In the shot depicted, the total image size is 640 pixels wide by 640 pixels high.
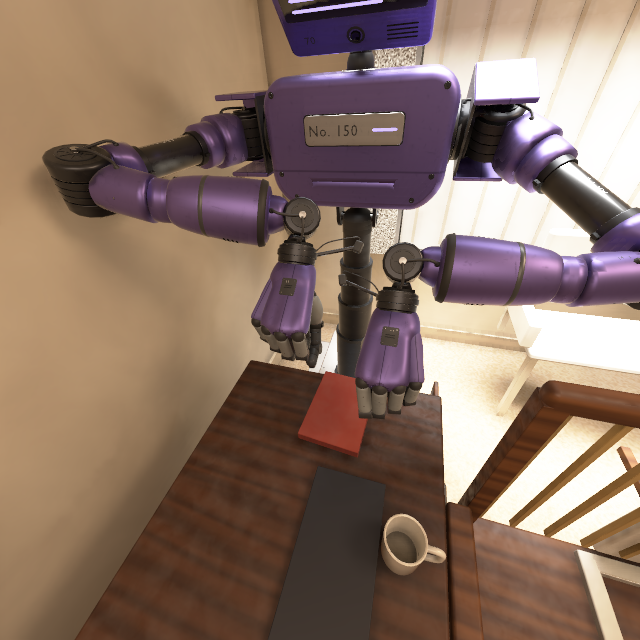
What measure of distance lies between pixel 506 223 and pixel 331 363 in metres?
1.161

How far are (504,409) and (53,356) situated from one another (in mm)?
1925

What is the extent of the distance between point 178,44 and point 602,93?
1537mm

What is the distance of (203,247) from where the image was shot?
1158 mm

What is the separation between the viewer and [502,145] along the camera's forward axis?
0.695 m

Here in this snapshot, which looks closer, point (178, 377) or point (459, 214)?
point (178, 377)

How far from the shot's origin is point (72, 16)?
0.638m

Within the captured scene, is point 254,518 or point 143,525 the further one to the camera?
point 143,525

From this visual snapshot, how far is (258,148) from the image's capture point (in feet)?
2.963

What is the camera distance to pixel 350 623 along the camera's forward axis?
1.586 ft

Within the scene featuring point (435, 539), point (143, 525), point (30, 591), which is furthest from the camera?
point (143, 525)

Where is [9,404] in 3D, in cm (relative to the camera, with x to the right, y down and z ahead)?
(-67.6, 18.4, 62.7)

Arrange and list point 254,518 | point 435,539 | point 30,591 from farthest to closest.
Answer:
point 30,591 → point 254,518 → point 435,539

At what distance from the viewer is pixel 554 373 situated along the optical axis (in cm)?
183.7

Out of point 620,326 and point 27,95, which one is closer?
point 27,95

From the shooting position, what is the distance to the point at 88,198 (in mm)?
595

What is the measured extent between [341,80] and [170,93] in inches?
22.85

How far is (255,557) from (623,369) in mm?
1566

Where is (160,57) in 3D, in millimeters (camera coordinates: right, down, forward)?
(-475, -782, 858)

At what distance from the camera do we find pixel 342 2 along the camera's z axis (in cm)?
59.2

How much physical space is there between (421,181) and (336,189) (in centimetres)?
24.1

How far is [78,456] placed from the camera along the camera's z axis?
0.789 m

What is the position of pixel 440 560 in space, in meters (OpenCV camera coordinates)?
(0.215, 0.430, 0.515)
